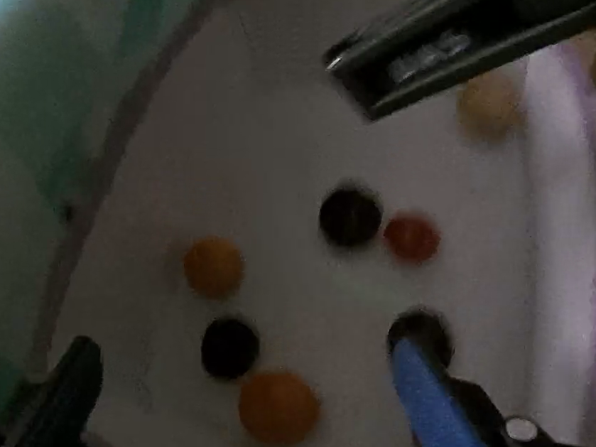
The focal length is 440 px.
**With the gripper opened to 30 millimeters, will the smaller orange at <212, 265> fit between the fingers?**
No

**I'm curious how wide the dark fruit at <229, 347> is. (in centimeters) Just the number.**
3.6

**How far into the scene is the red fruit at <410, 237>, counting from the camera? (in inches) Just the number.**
10.2

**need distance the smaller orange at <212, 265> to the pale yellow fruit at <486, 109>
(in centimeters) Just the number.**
23.6

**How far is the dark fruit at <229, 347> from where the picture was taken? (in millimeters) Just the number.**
257

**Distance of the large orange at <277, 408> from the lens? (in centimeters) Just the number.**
22.4

